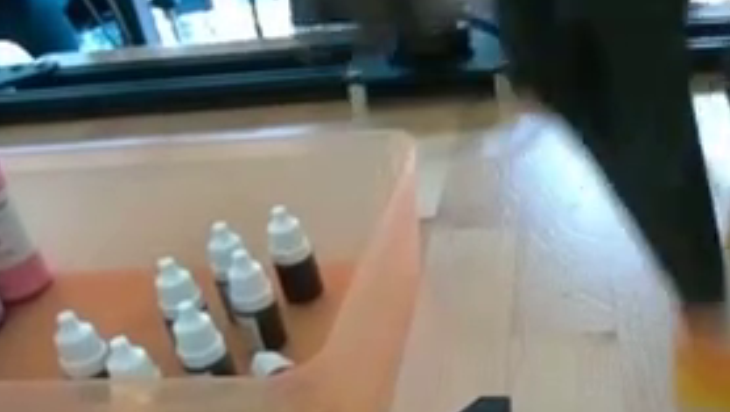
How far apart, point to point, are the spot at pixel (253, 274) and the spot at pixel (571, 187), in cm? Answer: 20.6 centimetres
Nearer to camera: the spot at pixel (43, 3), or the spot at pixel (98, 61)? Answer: the spot at pixel (98, 61)
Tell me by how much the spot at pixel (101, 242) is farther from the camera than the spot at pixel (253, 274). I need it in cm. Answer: 9.6 centimetres
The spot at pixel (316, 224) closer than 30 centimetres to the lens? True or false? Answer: false
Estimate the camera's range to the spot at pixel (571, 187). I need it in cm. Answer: 49.8 centimetres
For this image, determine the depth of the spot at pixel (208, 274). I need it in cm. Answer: 47.3 centimetres
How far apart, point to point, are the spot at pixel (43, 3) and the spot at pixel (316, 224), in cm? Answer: 204.1 centimetres
